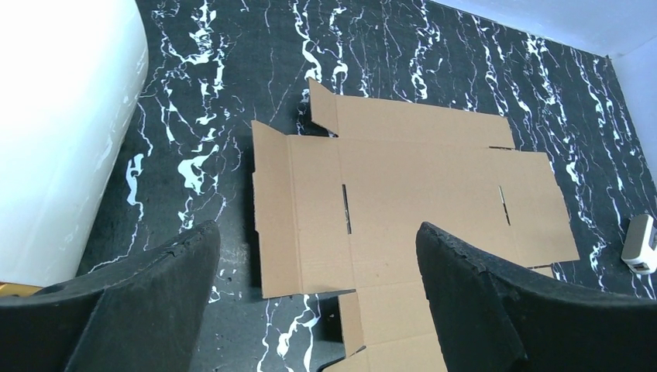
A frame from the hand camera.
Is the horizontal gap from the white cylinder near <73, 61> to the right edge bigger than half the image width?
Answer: yes
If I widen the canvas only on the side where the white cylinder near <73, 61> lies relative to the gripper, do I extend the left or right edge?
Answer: left
